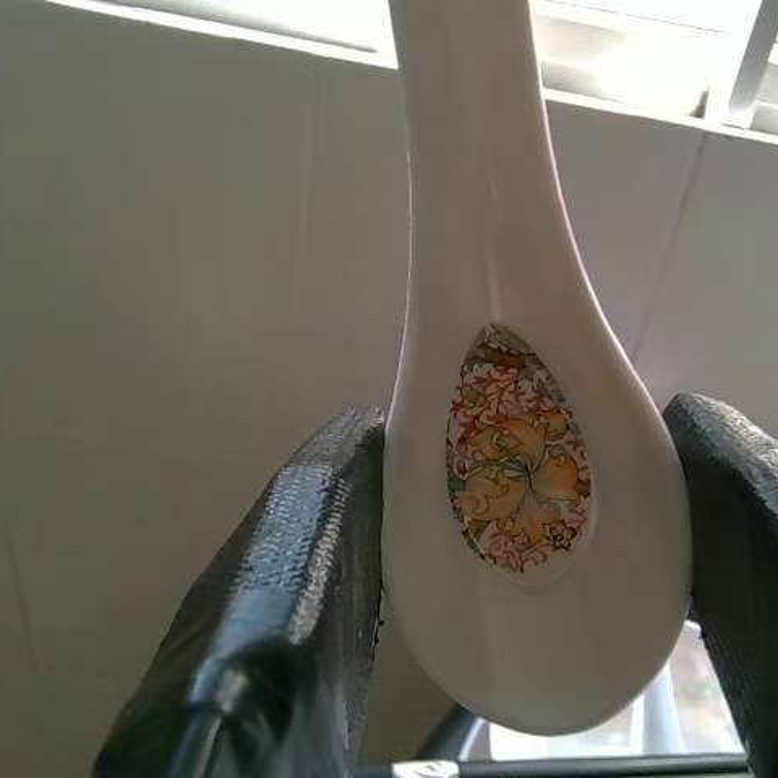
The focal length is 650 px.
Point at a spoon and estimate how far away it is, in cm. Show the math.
Pixel: (512, 470)
Opposite edges: (536, 65), (536, 733)
Span in pixels = 733 - 65 = 668 px
Actual span ~ 9.0 cm
Distance = focal length * actual span / span in pixels = 650 * 9.0 / 668 = 8.8 cm
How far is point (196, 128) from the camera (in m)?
0.318
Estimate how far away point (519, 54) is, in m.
0.081
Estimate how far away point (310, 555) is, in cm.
6.2
